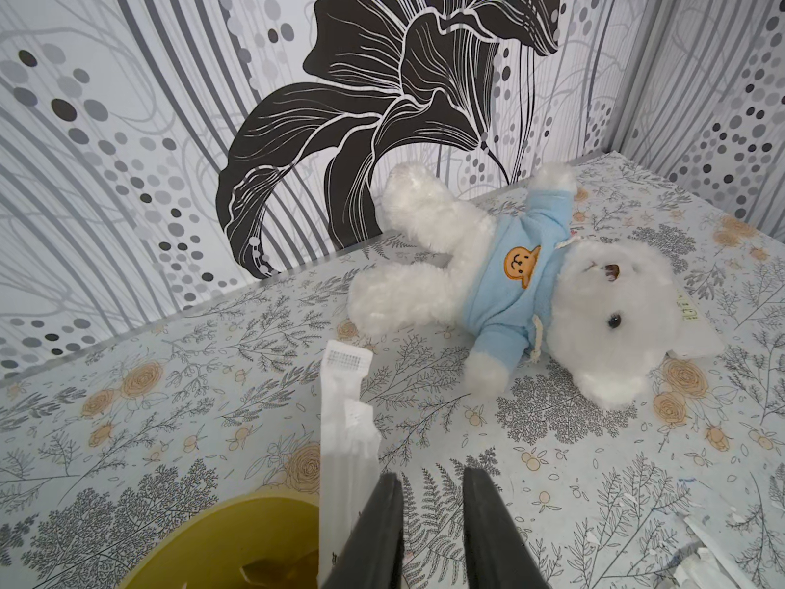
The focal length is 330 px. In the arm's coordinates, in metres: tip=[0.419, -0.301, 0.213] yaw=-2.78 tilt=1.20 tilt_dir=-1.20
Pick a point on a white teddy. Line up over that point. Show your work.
White teddy: pixel (512, 286)
Going straight down, the gripper lands at: (437, 566)
Gap right in the image ≈ 0.074 m
Gap up in the image ≈ 0.186 m
Image right, in the arm's axes = (cos(yaw), sin(yaw)) = (cos(-2.78), sin(-2.78)) = (-0.935, -0.354)
Image up, in the arm's axes = (-sin(yaw), cos(yaw)) = (0.354, -0.935)
Move = gap right × image right + gap up × image up = 0.074 × (-0.935, -0.354) + 0.186 × (0.354, -0.935) = (-0.003, -0.200) m
Target = tip + move = (0.419, -0.301) + (-0.003, -0.200) = (0.416, -0.501) m
Distance to move = √((-0.003)² + (-0.200)²) = 0.200 m
Lined up to begin with (within 0.02 m)? 0.200 ≥ 0.02, so no
